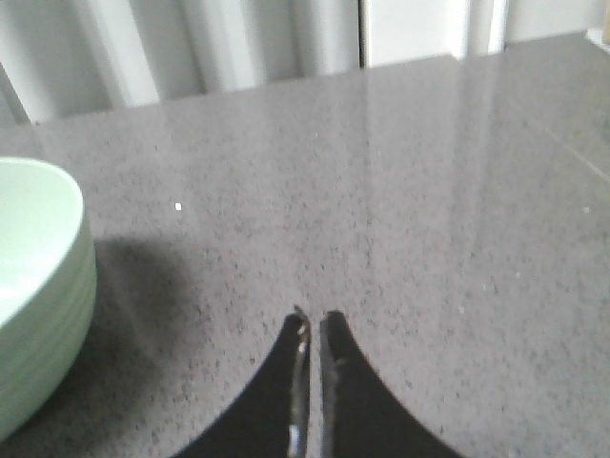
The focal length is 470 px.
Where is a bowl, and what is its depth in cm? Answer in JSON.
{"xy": [38, 287], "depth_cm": 19.9}
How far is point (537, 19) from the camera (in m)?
0.622
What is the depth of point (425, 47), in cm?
61.6
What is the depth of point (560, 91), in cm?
50.8
